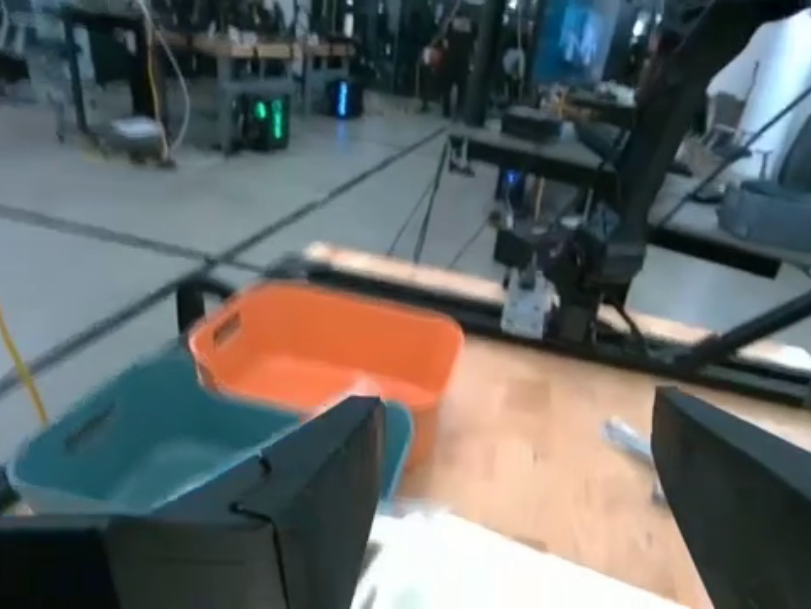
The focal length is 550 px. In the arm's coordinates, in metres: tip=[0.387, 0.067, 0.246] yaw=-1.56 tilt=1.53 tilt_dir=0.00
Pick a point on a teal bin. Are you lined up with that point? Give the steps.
Teal bin: pixel (154, 433)
Spot straight below the gripper: below the picture
Error right in the picture ≈ -0.206 m
Error up in the picture ≈ 0.233 m
Picture right, in the arm's axes = (cos(yaw), sin(yaw)) = (cos(-1.56), sin(-1.56)) = (0.011, -1.000)
Picture up, in the arm's axes = (-sin(yaw), cos(yaw)) = (1.000, 0.011)
Move = error right × picture right + error up × picture up = -0.206 × (0.011, -1.000) + 0.233 × (1.000, 0.011) = (0.231, 0.209) m
Goal = tip + move = (0.387, 0.067) + (0.231, 0.209) = (0.618, 0.276) m
Distance to move = √(0.231² + 0.209²) = 0.312 m
Lined up (within 0.02 m)? 0.312 ≥ 0.02, so no
